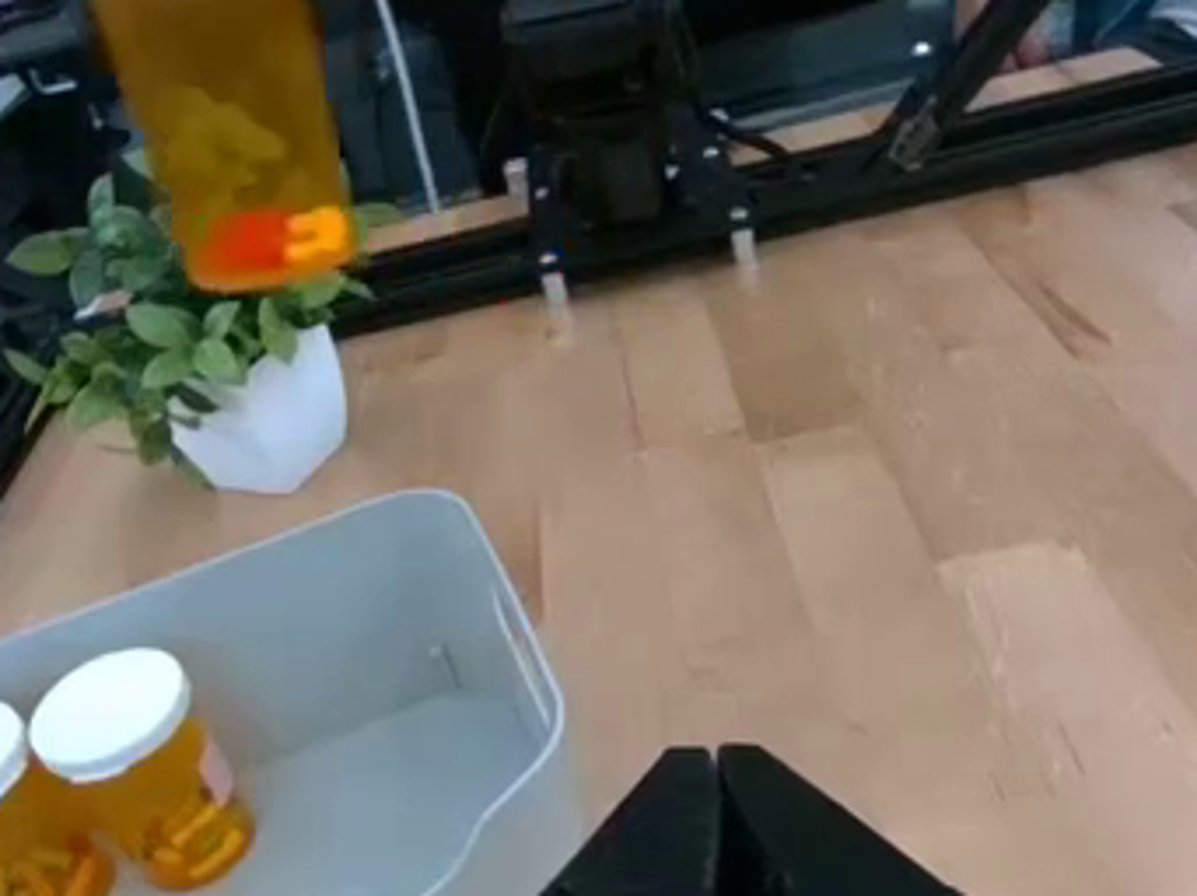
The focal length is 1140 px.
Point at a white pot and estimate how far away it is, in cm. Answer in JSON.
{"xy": [271, 435], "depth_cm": 49.5}
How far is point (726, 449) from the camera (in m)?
0.476
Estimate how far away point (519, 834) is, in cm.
26.7
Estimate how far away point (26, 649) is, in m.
0.342
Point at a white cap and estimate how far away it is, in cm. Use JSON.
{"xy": [110, 715], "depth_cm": 32.6}
